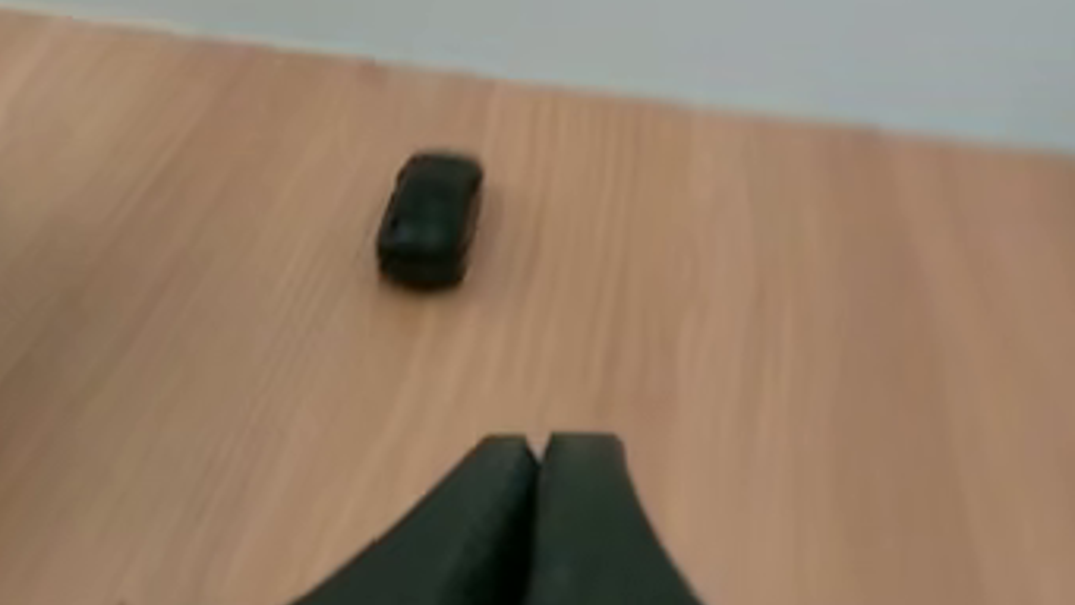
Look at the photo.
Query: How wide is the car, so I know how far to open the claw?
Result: 1.1 in
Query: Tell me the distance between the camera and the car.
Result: The car sits about 15.0 in away.
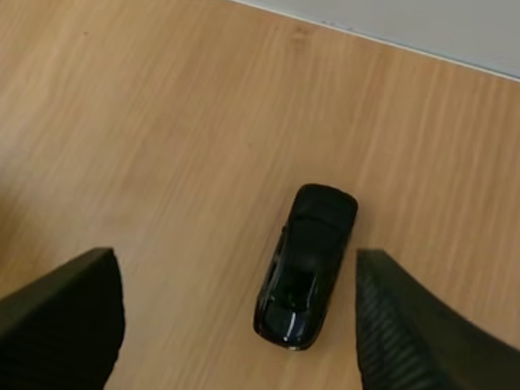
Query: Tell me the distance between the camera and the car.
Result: The car sits about 8.4 in away.
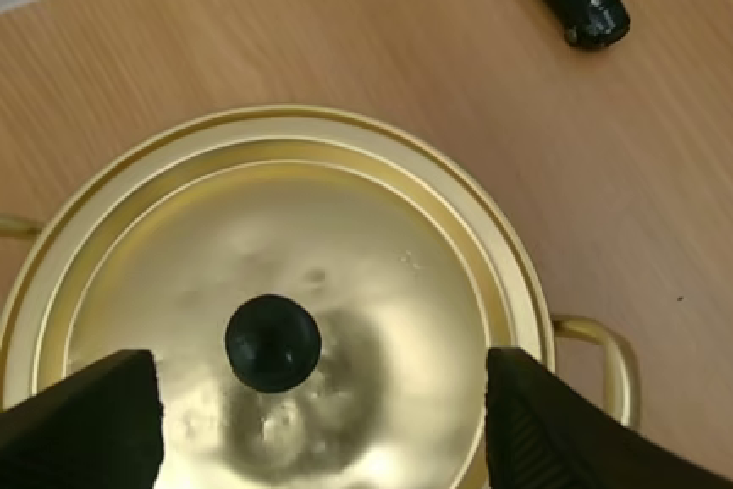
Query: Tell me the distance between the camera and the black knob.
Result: The black knob sits about 6.9 in away.
